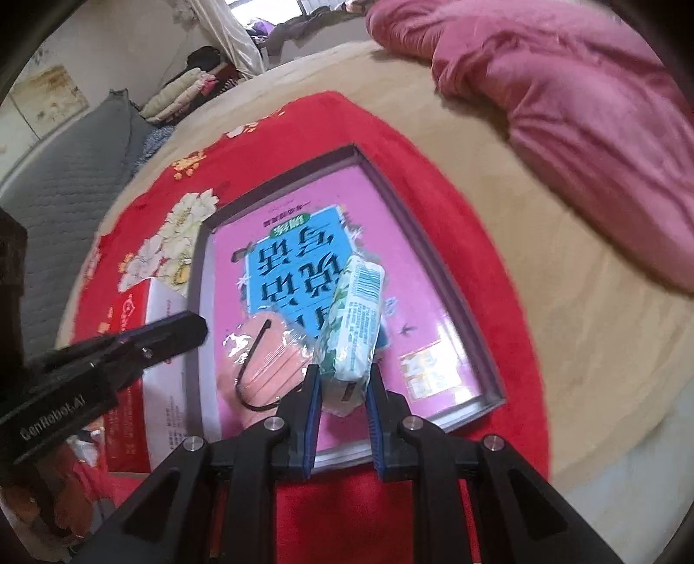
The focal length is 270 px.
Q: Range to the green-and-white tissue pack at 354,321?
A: Roughly 12.3 centimetres.
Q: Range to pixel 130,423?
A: Roughly 13.3 centimetres.
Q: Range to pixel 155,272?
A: Roughly 35.0 centimetres.
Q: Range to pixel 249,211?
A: Roughly 31.1 centimetres.
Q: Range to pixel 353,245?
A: Roughly 23.8 centimetres.
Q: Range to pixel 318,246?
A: Roughly 25.1 centimetres.
